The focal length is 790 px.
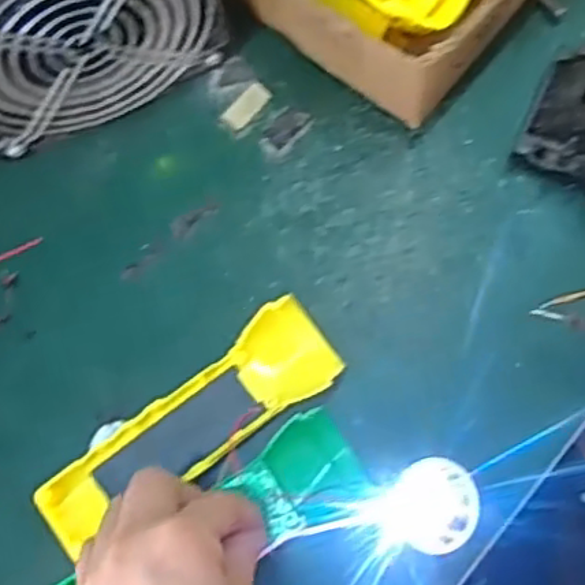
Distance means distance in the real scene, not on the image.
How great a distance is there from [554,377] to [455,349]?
5.5 centimetres

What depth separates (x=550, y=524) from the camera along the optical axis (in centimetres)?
50.2

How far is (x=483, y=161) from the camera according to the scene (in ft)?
1.48

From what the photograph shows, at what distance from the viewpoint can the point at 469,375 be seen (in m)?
0.42

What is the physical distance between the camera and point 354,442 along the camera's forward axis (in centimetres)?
41.5

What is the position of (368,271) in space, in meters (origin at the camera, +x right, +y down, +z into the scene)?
(0.043, -0.012, 0.442)

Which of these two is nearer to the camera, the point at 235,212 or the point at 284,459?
the point at 284,459

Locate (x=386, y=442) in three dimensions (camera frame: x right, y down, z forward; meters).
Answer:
(0.050, 0.079, 0.415)

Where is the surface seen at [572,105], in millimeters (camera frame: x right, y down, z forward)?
(153, -103, 423)

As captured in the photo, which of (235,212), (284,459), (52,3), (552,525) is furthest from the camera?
(552,525)

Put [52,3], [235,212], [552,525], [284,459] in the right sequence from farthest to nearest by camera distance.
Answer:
1. [552,525]
2. [235,212]
3. [284,459]
4. [52,3]

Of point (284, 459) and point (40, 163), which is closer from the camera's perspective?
point (284, 459)

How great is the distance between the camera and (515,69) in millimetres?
480

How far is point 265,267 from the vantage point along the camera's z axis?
0.45m

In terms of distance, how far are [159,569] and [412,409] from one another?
0.555 ft

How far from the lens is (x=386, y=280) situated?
440 millimetres

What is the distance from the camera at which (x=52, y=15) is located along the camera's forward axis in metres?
0.38

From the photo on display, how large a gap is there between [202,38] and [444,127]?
0.15m

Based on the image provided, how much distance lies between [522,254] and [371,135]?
113 mm

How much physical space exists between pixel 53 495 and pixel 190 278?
0.13 m

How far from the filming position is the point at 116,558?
0.31 metres

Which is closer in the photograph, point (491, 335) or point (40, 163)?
point (491, 335)

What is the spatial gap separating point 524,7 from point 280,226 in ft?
0.67
